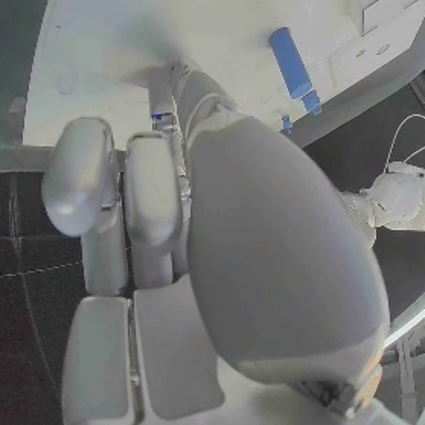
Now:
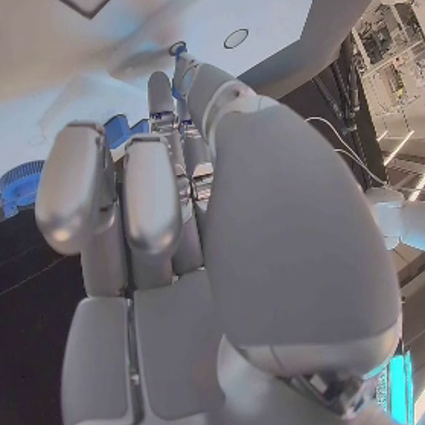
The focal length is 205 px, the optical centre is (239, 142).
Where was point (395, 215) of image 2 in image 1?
out of view
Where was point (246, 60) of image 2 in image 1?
[378, 63]
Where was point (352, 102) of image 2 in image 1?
out of view
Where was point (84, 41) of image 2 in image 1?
[333, 41]
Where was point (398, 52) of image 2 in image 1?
out of view
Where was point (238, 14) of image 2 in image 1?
[387, 35]
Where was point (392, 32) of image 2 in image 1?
out of view
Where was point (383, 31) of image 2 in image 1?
out of view
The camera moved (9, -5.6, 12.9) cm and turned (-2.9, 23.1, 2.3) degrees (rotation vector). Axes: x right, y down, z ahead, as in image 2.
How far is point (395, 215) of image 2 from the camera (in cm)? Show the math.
In image 1: out of view, so can't triangulate
Depth by eye ≈ 38.7 cm
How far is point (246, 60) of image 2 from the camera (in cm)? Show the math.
In image 1: (378, 63)
Lens distortion: too large to triangulate
Depth by eye ≈ 22.1 cm
